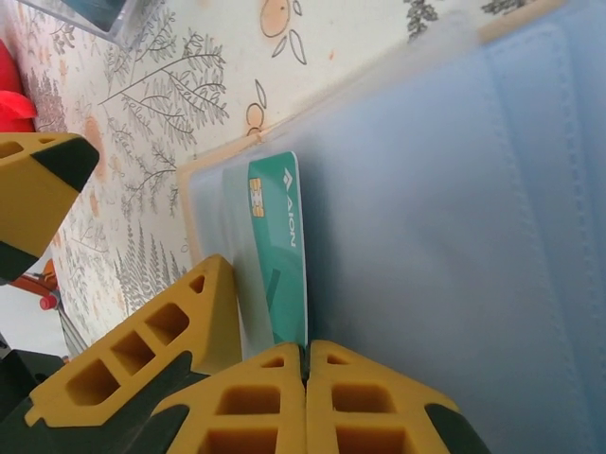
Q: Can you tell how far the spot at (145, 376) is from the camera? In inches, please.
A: 3.8 in
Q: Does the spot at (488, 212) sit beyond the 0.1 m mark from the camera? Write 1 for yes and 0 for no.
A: 0
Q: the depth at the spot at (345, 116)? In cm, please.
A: 9.2 cm
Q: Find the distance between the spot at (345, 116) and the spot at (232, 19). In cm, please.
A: 5.7 cm
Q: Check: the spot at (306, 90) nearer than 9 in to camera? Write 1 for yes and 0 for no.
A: 1
